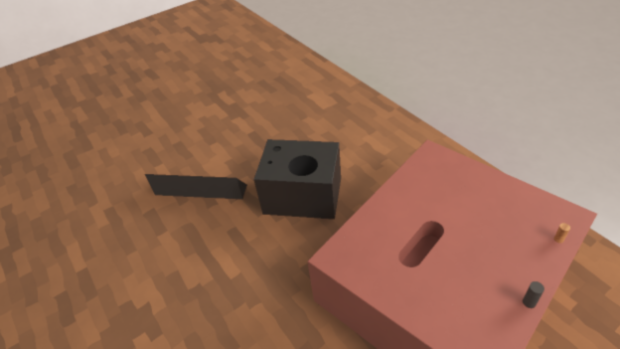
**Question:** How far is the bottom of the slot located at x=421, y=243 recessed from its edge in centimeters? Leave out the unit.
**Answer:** 2.4

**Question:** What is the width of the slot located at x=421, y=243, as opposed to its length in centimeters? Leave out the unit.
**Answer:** 2.2

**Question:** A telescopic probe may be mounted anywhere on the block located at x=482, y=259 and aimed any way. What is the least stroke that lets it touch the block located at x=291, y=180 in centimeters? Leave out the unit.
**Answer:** 5.3

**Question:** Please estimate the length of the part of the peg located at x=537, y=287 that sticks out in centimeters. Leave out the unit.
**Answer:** 2.5

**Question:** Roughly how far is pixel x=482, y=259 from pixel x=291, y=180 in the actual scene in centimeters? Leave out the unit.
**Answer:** 22.4

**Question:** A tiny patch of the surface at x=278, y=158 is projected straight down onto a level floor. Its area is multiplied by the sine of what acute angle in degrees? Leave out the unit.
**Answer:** 90

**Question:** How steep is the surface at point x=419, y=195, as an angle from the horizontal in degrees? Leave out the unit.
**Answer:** 0

